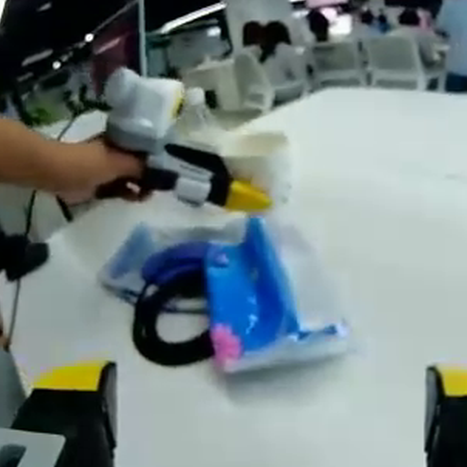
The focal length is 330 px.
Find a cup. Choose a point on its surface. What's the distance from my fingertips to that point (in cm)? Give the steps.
Where the fingertips would meet: pixel (291, 356), depth ≈ 12.8 cm
Cup: pixel (259, 156), depth ≈ 30.6 cm
Forward = object depth - fingertip depth = 30.6 - 12.8 = 17.8 cm
Right of the fingertips ≈ -1.7 cm
Down from the fingertips ≈ -11.8 cm
Distance = sqrt(forward^2 + right^2 + down^2) = sqrt(17.8^2 + (-1.7)^2 + (-11.8)^2) = 21.4 cm
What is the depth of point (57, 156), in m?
0.263
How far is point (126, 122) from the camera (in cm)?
27.4
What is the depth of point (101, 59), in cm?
73.4
